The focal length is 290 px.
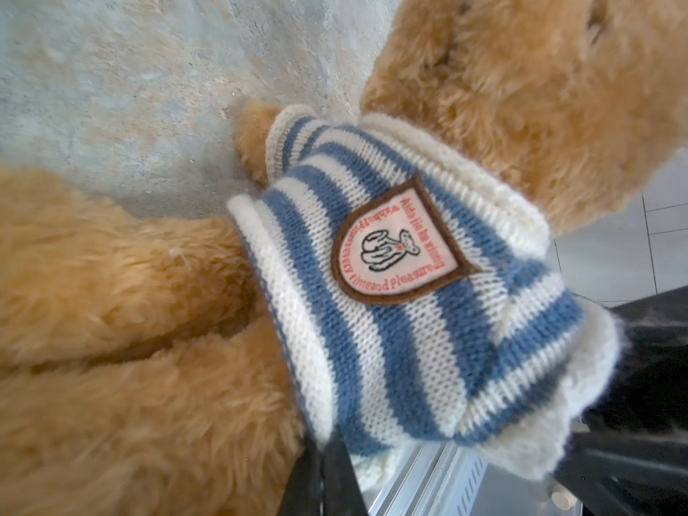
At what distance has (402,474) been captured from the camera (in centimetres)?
24.0

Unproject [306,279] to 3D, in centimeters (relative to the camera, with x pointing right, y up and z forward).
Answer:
(-1.1, -0.6, 8.1)

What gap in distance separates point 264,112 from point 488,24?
0.119 metres

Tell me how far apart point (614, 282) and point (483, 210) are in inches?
27.37

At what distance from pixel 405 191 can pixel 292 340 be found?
5.1 cm

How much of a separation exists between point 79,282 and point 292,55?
208 mm

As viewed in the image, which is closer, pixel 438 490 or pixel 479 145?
pixel 479 145

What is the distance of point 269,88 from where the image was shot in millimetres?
196

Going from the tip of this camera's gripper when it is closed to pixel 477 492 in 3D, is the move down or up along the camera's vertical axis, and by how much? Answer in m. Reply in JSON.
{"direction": "down", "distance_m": 0.194}

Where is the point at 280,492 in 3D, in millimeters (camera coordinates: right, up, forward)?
(-16, -56, 69)

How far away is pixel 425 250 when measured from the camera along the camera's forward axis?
0.079 metres

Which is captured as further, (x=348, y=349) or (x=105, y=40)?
(x=105, y=40)

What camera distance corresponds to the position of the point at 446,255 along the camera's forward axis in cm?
7.9

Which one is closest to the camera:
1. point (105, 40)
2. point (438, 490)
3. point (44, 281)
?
point (44, 281)

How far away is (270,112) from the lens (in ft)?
0.550

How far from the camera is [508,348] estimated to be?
0.073 m

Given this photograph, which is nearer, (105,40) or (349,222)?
(349,222)

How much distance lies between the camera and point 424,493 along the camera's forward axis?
25.5 centimetres

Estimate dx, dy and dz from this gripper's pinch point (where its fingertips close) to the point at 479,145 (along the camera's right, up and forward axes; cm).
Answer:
(5.0, 8.8, 0.4)

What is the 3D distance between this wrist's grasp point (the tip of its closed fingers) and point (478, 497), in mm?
348

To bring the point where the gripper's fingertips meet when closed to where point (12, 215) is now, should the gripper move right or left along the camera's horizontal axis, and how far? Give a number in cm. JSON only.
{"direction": "left", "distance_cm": 6.8}

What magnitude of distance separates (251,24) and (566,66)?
0.186 meters

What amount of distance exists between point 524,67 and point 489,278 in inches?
2.30

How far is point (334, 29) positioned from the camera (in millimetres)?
257

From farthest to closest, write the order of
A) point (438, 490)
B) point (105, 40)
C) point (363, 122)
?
1. point (438, 490)
2. point (105, 40)
3. point (363, 122)

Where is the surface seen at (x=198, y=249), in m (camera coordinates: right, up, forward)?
(-0.049, 0.002, 0.093)

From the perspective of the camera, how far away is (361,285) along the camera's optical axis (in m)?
0.078
